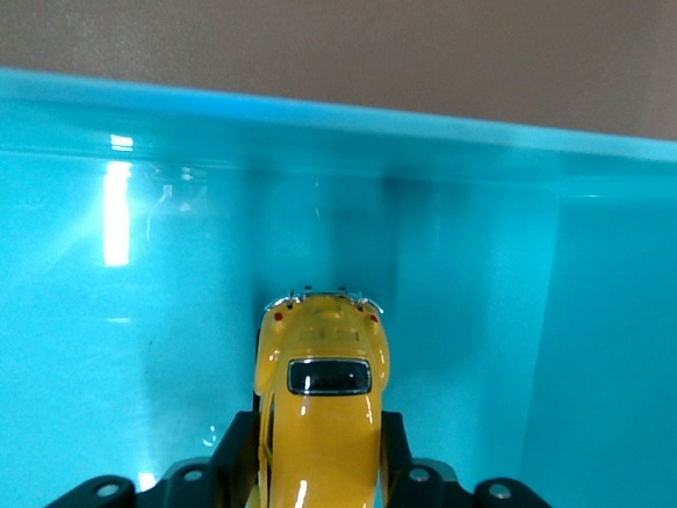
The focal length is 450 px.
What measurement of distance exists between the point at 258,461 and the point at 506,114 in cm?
15.9

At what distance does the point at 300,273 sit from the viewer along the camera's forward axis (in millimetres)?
180

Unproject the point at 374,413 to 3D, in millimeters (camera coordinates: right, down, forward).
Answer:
(12, 52, 145)

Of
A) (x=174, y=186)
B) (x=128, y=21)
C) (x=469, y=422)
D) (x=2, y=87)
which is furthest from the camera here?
(x=469, y=422)

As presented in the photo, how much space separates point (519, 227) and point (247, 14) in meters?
0.137

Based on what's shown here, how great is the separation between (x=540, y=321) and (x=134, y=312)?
0.178 m

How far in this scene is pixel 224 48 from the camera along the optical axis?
0.151 meters

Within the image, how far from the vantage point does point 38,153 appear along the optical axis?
0.152m

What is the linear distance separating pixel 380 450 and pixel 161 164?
0.124 m

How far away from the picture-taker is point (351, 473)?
0.462 feet

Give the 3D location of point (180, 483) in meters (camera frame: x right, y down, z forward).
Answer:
(-0.040, 0.058, 0.112)

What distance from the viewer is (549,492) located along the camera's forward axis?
209 millimetres

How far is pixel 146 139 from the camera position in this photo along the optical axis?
11.8 cm

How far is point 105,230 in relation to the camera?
6.38 inches

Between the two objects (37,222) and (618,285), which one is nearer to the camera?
(37,222)

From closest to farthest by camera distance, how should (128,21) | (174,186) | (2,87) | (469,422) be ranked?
(2,87) < (128,21) < (174,186) < (469,422)

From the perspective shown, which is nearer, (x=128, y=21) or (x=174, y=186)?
(x=128, y=21)

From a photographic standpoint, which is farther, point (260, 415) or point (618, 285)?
point (618, 285)

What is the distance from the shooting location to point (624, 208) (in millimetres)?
180

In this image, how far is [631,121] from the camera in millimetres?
190

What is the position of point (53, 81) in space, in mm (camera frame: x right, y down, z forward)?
(-49, -30, 79)

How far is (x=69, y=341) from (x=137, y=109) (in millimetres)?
119

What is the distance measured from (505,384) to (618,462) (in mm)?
53
